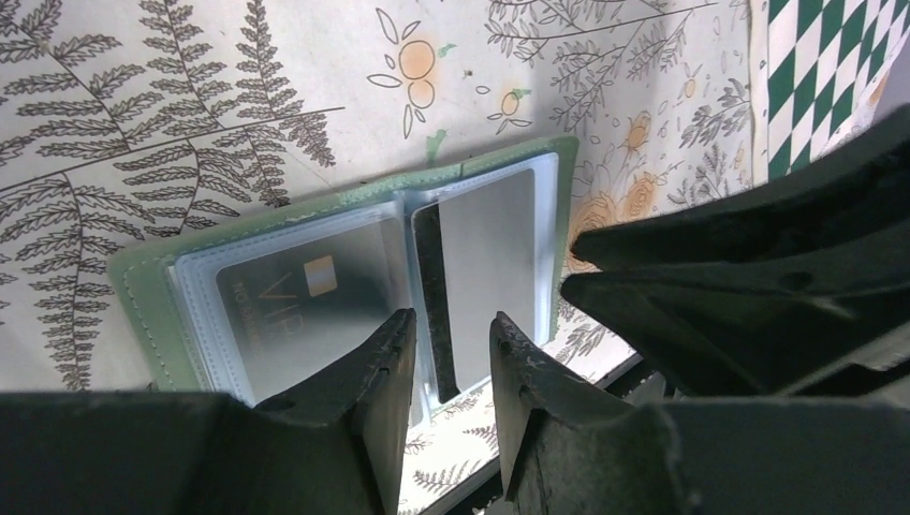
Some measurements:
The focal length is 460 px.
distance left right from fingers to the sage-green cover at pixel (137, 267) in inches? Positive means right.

-2.9

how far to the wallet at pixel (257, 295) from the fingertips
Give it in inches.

2.3

